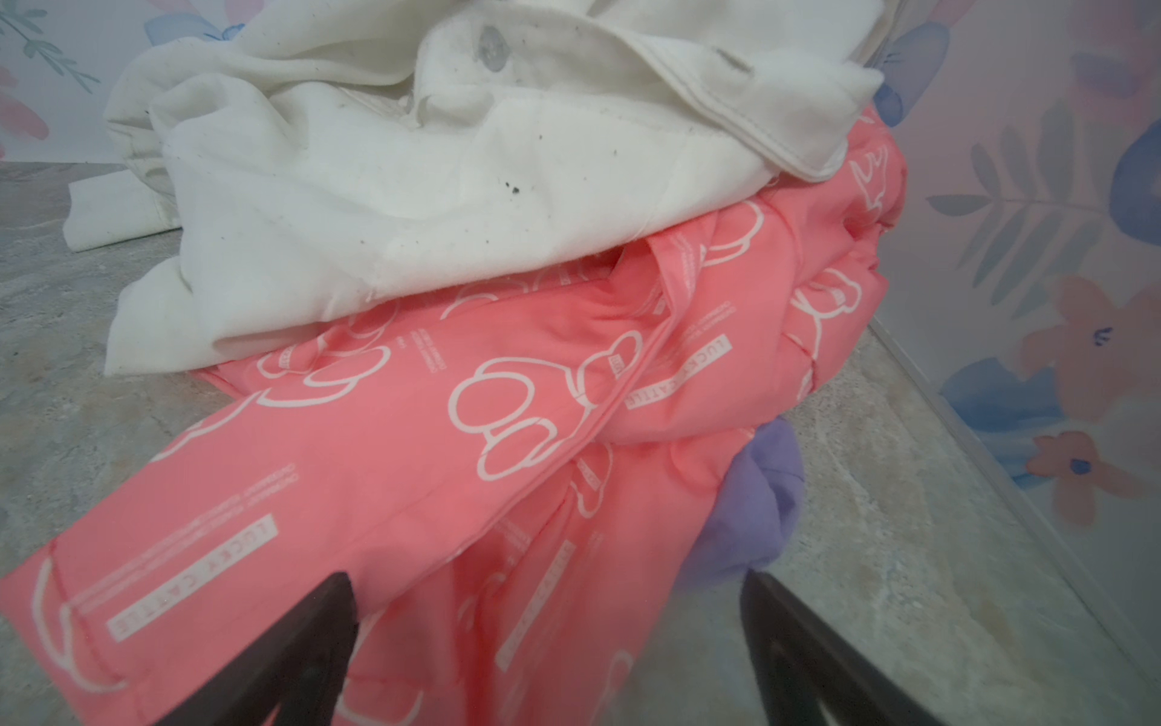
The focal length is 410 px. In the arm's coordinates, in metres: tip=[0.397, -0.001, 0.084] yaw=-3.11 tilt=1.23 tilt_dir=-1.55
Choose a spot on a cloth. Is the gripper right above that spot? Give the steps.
Cloth: at (760, 503)
Going straight down, the gripper lands at: (544, 640)
Gap right in the image ≈ 0.082 m
Gap up in the image ≈ 0.041 m
Image right, in the arm's axes = (cos(yaw), sin(yaw)) = (cos(-3.11), sin(-3.11)) = (-1.000, -0.032)
Image up, in the arm's axes = (-sin(yaw), cos(yaw)) = (0.032, -1.000)
Move = gap right × image right + gap up × image up = 0.082 × (-1.000, -0.032) + 0.041 × (0.032, -1.000) = (-0.081, -0.044) m
Goal = tip + move = (0.397, -0.001) + (-0.081, -0.044) = (0.316, -0.045) m
Distance to move = √((-0.081)² + (-0.044)²) = 0.092 m
Lined up (within 0.02 m)? 0.092 ≥ 0.02, so no
